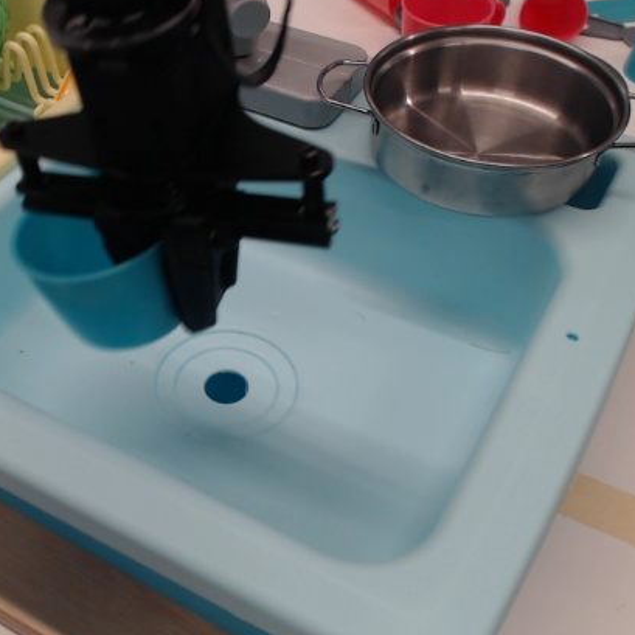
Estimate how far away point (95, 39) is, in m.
0.225
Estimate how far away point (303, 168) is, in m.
0.252
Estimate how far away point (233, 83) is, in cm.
28.3
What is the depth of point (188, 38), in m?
0.246
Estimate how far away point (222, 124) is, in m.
0.271
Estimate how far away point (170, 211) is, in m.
0.281
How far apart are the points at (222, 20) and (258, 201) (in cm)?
5.2
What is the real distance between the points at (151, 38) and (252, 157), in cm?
4.8
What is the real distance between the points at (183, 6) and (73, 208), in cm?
8.5
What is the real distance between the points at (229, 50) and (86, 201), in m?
0.063
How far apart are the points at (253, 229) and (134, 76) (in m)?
0.059
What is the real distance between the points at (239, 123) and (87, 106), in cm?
4.5
